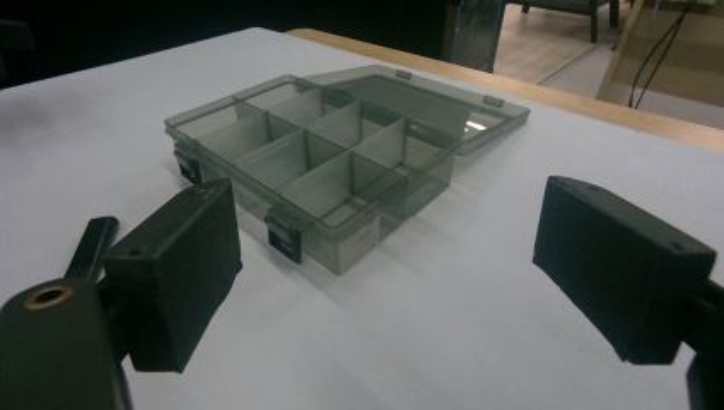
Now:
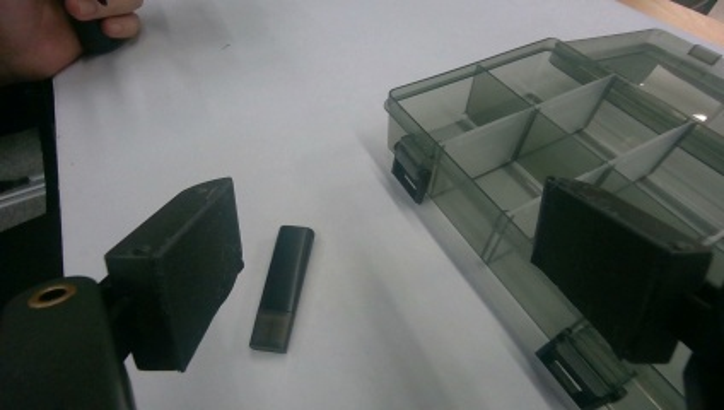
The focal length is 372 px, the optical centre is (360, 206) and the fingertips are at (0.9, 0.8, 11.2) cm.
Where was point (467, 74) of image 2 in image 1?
[227, 104]
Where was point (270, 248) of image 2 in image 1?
[80, 237]
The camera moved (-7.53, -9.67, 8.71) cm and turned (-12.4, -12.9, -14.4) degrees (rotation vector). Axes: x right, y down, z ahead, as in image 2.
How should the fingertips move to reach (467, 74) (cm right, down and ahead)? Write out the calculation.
Same point in image 1: (227, 104)
Lens distortion: small
Corrected for the turn = (227, 104) rotated by (12.4, 12.9, 14.4) degrees = (348, -4)
Disparity in x = 348 - 467 = -119 px
Pixels from centre = 348 - 360 = -12 px
Depth = (focal length * move right - pixels from centre * move ahead) / disparity = (372 * (-7.53) - (-12) * 8.71) / (-119) = (-2801.16 - (-104.52)) / (-119) = -2696.64 / (-119) = 22.7 cm
Right of the camera = (x - centre x) * depth / focal length = (467 - 360) * 22.7 / 372 = 6.5 cm
Down from the camera = (y - centre y) * depth / focal length = (74 - 206) * 22.7 / 372 = -8.1 cm
From the fingertips = (right, down, depth) - fingertips = (6.5, -8.1, 22.7) - (0.9, 0.8, 11.2) = (5.6, -8.9, 11.5) cm
Is that point where the fingertips would close? no
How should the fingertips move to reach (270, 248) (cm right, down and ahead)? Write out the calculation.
Same point in image 1: (80, 237)
Lens distortion: small
Corrected for the turn = (80, 237) rotated by (12.4, 12.9, 14.4) degrees = (199, 104)
Disparity in y = 104 - 248 = -144 px
Pixels from centre = 104 - 206 = -102 px
Depth = (focal length * move down - pixels from centre * move ahead) / disparity = (372 * (-9.67) - (-102) * 8.71) / (-144) = (-3597.24 - (-888.42)) / (-144) = -2708.82 / (-144) = 18.8 cm
Right of the camera = (x - centre x) * depth / focal length = (270 - 360) * 18.8 / 372 = -4.5 cm
Down from the camera = (y - centre y) * depth / focal length = (248 - 206) * 18.8 / 372 = 2.1 cm
From the fingertips = (right, down, depth) - fingertips = (-4.5, 2.1, 18.8) - (0.9, 0.8, 11.2) = (-5.4, 1.3, 7.6) cm
Is that point where the fingertips would close? no
